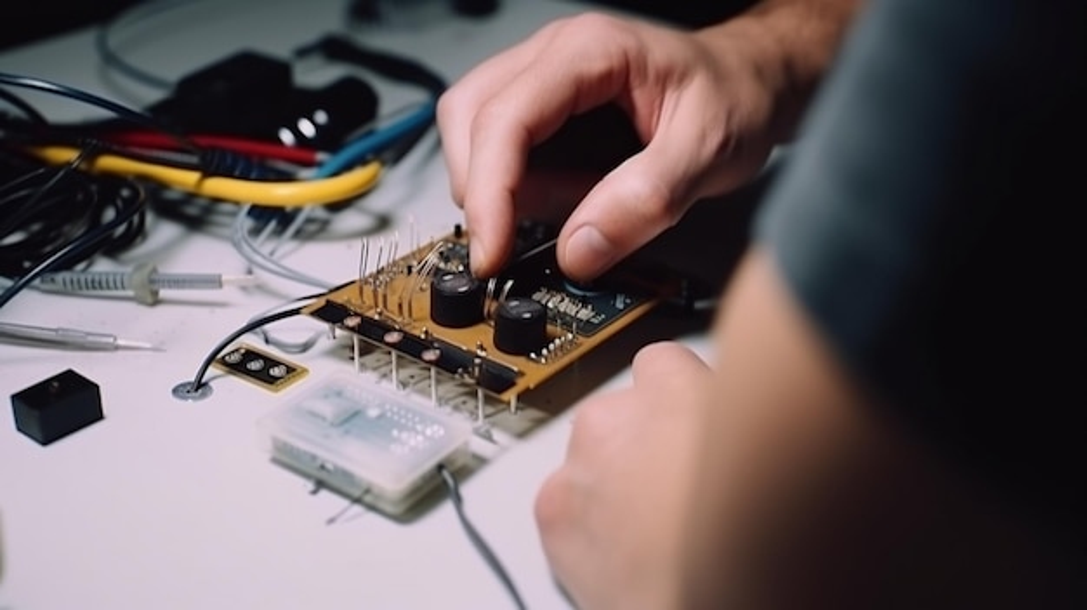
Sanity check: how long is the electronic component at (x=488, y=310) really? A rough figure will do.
In real life, the electronic component at (x=488, y=310) is about 13 centimetres long.
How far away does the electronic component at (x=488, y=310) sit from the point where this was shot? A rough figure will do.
The z-distance from the camera to the electronic component at (x=488, y=310) is 70 centimetres.
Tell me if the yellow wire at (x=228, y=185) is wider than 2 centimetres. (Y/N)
N.
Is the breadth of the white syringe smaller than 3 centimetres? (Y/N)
Y.
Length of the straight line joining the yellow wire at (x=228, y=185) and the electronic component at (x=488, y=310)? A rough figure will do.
The segment joining the yellow wire at (x=228, y=185) and the electronic component at (x=488, y=310) has a length of 15 centimetres.
